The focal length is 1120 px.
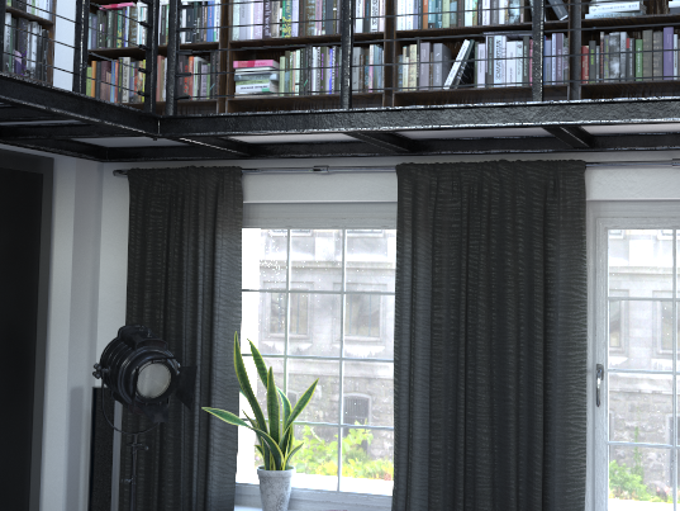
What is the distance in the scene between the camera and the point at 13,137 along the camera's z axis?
5365 millimetres

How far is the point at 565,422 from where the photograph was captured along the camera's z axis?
16.9ft

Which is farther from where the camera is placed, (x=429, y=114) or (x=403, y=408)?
(x=403, y=408)

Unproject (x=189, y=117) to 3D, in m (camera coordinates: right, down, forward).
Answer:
(-0.67, -0.62, 5.01)

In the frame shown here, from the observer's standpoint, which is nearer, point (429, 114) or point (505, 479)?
point (429, 114)

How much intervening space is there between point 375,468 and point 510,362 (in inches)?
39.7

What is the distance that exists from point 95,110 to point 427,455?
2255mm

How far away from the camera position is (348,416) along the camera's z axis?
19.2 ft

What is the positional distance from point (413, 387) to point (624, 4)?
205 centimetres

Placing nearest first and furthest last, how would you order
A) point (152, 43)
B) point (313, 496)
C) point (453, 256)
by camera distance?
point (152, 43), point (453, 256), point (313, 496)

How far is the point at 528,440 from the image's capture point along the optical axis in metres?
5.22

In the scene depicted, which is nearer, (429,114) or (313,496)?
(429,114)

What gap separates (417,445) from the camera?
17.8ft

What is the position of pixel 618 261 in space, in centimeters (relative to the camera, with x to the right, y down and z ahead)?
(134, 3, 534)

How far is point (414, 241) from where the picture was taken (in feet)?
17.9

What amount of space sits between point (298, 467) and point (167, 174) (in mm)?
1690

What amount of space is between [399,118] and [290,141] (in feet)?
3.95

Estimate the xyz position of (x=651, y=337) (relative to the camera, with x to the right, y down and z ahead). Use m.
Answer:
(1.48, 0.39, 5.27)

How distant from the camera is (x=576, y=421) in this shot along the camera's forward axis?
517cm

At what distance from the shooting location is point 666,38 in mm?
4882

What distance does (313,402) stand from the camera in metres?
5.93

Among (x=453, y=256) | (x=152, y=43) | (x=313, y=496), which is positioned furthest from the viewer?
(x=313, y=496)

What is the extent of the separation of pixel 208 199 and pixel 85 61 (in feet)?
4.82
